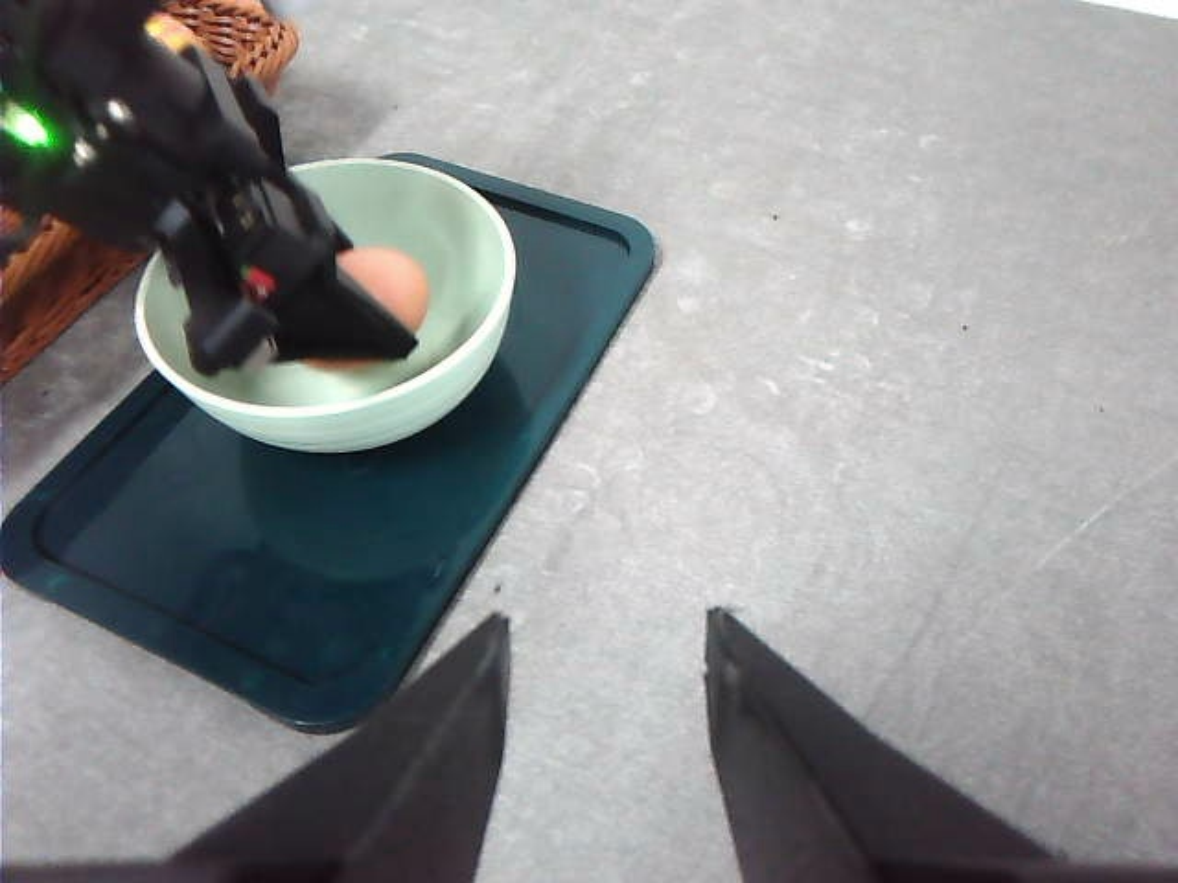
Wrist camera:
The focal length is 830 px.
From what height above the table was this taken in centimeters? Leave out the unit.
27.4

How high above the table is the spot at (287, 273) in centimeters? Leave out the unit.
9.4

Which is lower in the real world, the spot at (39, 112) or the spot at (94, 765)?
spot at (94, 765)

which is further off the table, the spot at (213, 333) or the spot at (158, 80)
spot at (158, 80)

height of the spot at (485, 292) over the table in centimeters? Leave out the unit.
4.4

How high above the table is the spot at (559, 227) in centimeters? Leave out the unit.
0.0

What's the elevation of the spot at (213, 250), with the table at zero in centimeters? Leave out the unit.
10.3

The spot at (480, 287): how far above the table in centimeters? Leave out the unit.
4.3

